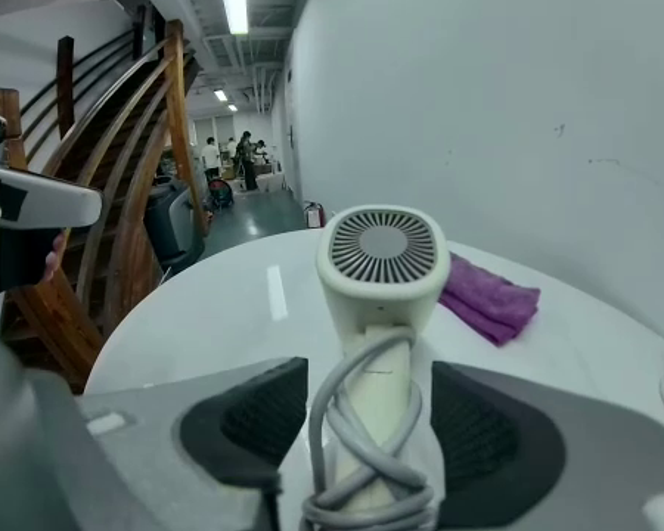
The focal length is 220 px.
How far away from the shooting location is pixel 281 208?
3252 mm

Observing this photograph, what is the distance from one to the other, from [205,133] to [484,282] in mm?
5465

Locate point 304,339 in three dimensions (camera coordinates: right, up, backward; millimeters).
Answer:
(-28, -74, -218)

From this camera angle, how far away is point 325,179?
1592 mm

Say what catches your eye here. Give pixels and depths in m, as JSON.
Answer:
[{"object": "hair dryer", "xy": [381, 263], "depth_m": 0.102}, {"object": "white round table", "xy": [239, 304], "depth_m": 0.273}]

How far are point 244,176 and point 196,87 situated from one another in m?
2.196

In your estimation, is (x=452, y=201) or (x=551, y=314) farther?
(x=452, y=201)

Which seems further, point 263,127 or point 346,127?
point 263,127

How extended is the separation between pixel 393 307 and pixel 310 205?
1.770 metres

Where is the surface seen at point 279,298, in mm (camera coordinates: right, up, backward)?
(-66, -41, -278)

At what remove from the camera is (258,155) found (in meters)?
4.408

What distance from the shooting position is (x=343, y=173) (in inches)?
46.96

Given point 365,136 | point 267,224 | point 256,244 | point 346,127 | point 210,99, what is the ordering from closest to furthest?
point 256,244
point 365,136
point 346,127
point 267,224
point 210,99

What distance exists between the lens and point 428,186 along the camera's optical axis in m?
0.536

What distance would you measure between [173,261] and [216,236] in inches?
36.11

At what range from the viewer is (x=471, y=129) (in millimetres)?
357

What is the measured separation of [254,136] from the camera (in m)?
4.309

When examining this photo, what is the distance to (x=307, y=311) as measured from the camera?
25.4 centimetres
